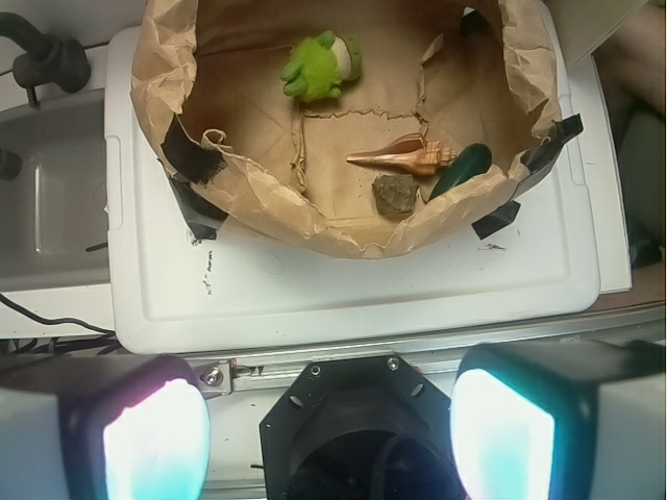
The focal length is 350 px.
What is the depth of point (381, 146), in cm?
28.6
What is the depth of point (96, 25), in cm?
28.5
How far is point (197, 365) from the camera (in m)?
0.273
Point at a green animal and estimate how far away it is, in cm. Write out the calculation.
Position in the image: (325, 61)
Edges: (316, 37), (325, 97)
Apparent size = sqrt((325 - 316)**2 + (97 - 37)**2) = 61 px
Real size ~ 4.7 cm
Depth = focal length * real size / apparent size = 350 * 4.7 / 61 = 27.0 cm
